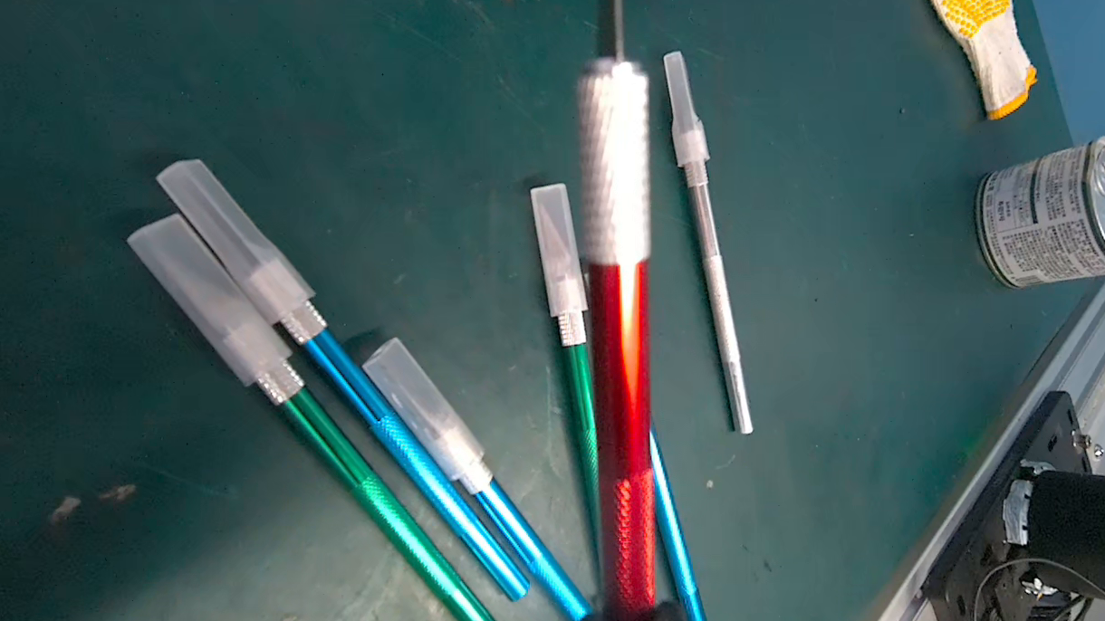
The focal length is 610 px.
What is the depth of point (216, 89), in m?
0.151
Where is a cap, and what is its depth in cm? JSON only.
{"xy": [257, 264], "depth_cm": 14.6}
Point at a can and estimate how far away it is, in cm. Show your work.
Location: (1061, 208)
Edges: (1052, 154), (1068, 279)
Apparent span = √((1068 − 1052)² + (279 − 154)²) = 126 px
Physical span ≈ 6.9 cm
Distance = focal length × physical span ÷ apparent span = 610 × 6.9 ÷ 126 = 33.4 cm
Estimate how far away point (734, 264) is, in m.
0.249
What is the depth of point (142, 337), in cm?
13.8
